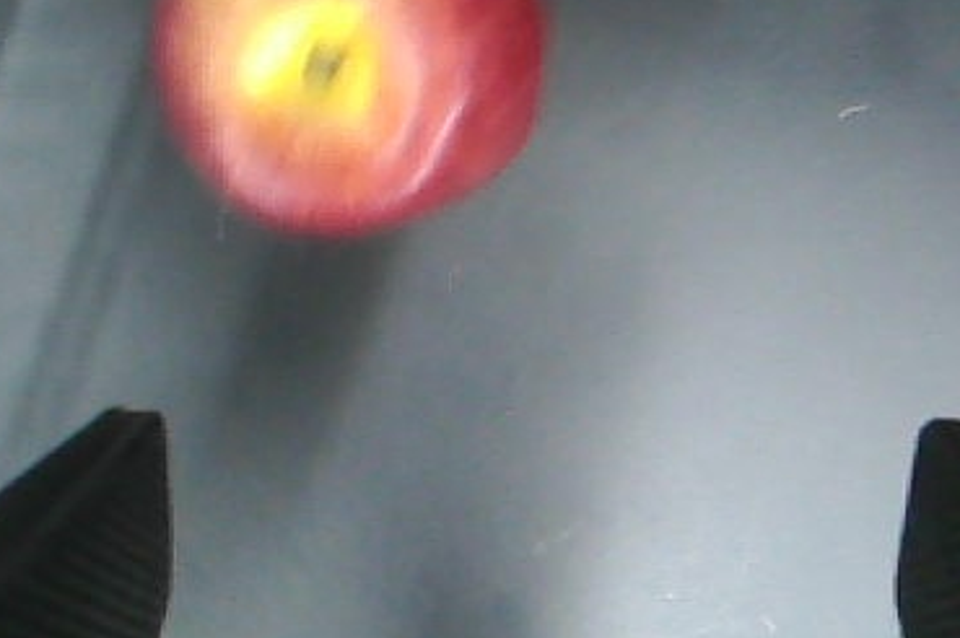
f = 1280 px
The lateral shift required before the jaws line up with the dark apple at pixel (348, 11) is four centimetres to the left.
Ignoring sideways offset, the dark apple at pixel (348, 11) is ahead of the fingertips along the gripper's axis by thirteen centimetres.
